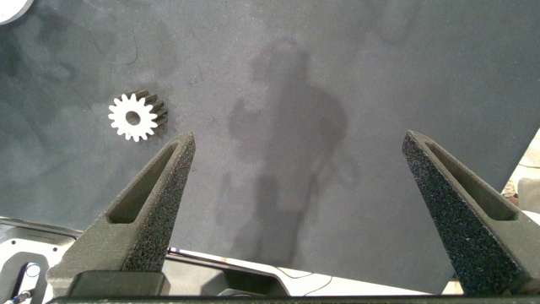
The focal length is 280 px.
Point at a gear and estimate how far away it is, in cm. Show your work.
Location: (139, 112)
Edge pixels: (129, 93), (146, 137)
Size in pixels = √((146 − 129)² + (137 − 93)²) = 47 px
True size ≈ 4.8 cm
Distance = focal length × true size / size in pixels = 280 × 4.8 / 47 = 28.6 cm
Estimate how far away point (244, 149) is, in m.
0.321
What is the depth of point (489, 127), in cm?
30.6
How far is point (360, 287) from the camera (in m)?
0.402
